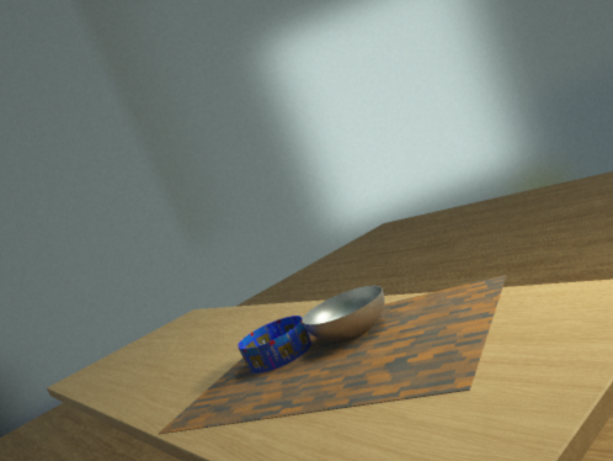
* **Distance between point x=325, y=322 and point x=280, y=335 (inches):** 8
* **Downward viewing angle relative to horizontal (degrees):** 6
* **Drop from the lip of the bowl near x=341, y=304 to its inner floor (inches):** 2
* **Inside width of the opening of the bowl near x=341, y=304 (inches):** 6
